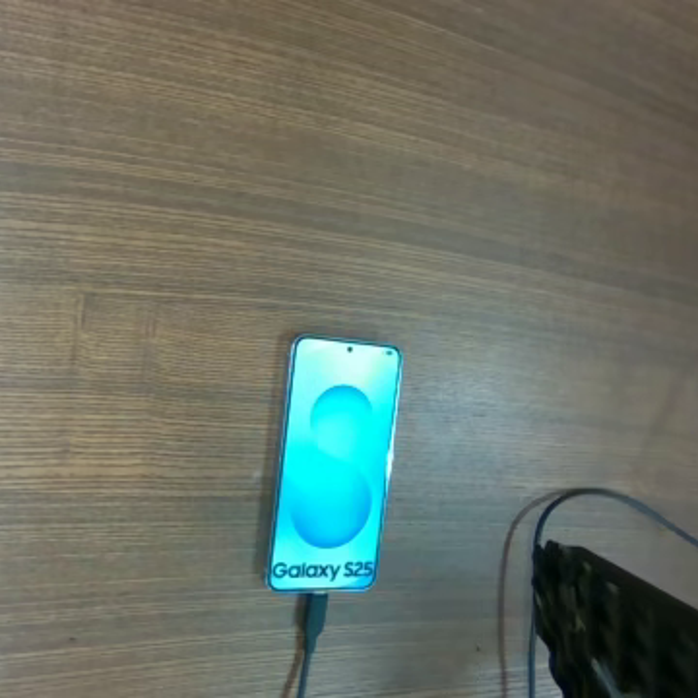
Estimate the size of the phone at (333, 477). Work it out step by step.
Real size ~ 14.4 cm
Opposite edges: (321, 589), (348, 341)
Apparent size = sqrt((348 - 321)**2 + (589 - 341)**2) = 249 px
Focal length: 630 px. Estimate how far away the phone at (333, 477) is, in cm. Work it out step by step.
Distance = focal length * real size / apparent size = 630 * 14.4 / 249 = 36.4 cm
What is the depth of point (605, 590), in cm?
8.3
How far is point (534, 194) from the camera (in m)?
0.417
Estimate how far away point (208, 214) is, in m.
0.340
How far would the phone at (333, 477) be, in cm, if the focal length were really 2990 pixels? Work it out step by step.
Distance = focal length * real size / apparent size = 2990 * 14.4 / 249 = 172.9 cm
